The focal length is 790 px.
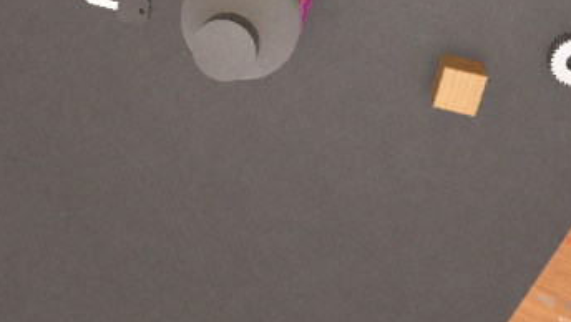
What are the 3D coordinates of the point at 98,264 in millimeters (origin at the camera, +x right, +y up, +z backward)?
(-139, -77, -613)

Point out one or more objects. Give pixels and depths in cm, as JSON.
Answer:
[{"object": "block", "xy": [458, 85], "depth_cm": 48.7}, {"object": "key", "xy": [126, 5], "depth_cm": 51.6}, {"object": "bottle", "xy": [244, 14], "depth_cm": 38.1}]

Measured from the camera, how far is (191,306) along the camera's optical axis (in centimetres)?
62.1

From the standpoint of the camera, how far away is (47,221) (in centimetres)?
60.1

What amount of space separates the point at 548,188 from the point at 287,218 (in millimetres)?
187

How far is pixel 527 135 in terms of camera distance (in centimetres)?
52.6

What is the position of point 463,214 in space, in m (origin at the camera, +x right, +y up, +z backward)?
(0.128, -0.039, -0.558)

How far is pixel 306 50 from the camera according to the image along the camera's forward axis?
51.8cm

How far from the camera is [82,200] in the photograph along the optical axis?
0.589 m

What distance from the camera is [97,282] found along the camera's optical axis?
0.620 meters

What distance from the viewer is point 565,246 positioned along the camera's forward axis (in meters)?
1.615

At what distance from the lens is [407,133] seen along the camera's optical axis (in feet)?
1.758
